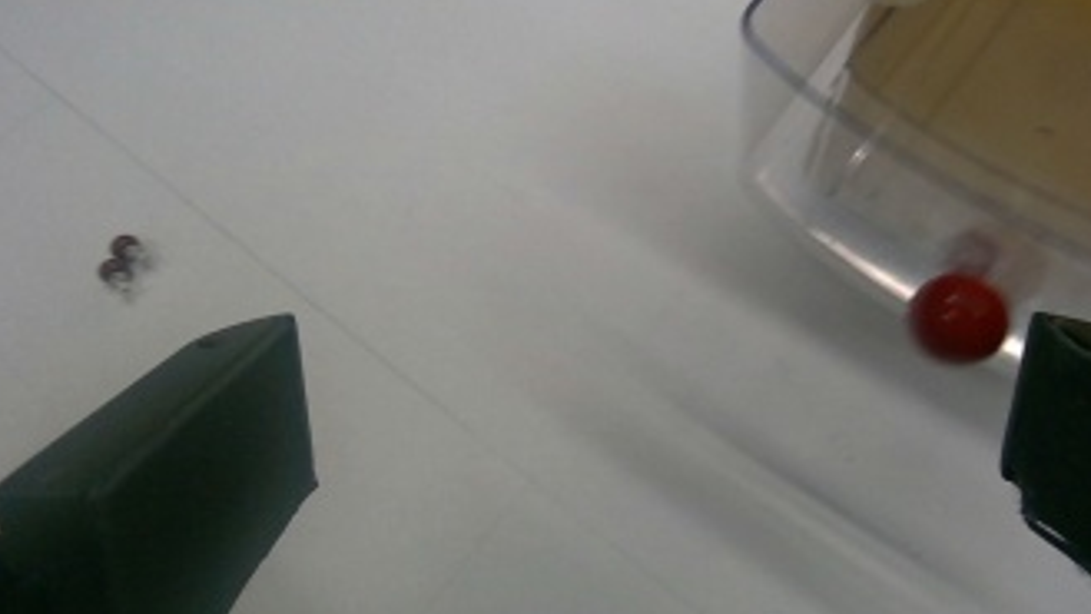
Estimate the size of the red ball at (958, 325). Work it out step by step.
Actual span ≈ 1.5 cm
Endpoints: (958, 273), (958, 360)
Apparent span = 360 - 273 = 87 px
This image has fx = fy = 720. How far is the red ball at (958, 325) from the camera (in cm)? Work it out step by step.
Distance = focal length * actual span / apparent span = 720 * 1.5 / 87 = 12.4 cm
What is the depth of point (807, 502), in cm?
23.7
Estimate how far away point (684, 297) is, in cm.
27.3
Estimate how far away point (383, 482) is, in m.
0.248
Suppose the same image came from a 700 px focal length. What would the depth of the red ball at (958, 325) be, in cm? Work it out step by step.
Distance = focal length * actual span / apparent span = 700 * 1.5 / 87 = 12.1 cm
